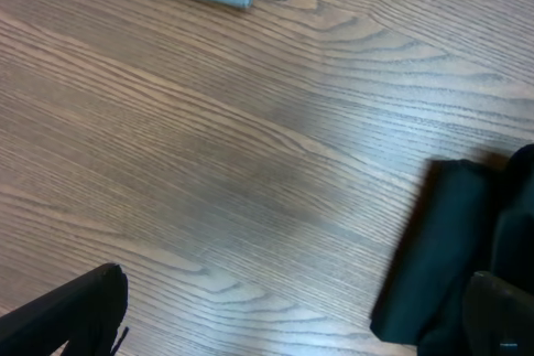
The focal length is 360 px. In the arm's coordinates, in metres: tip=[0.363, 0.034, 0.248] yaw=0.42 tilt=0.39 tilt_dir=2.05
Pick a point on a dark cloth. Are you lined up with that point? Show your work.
Dark cloth: at (509, 222)
Going straight down, the gripper lands at: (304, 175)
Offset right in the image ≈ 0.173 m
Offset up in the image ≈ -0.031 m
Image right, in the arm's axes = (cos(yaw), sin(yaw)) = (cos(0.42), sin(0.42)) = (0.913, 0.408)
Image up, in the arm's axes = (-sin(yaw), cos(yaw)) = (-0.408, 0.913)
Move = offset right * image right + offset up * image up = 0.173 * (0.913, 0.408) + (-0.031) * (-0.408, 0.913) = (0.171, 0.042) m
Goal = tip + move = (0.363, 0.034) + (0.171, 0.042) = (0.534, 0.076) m
Distance to move = sqrt(0.171^2 + 0.042^2) = 0.176 m
Lined up (within 0.02 m)? 0.176 >= 0.02, so no
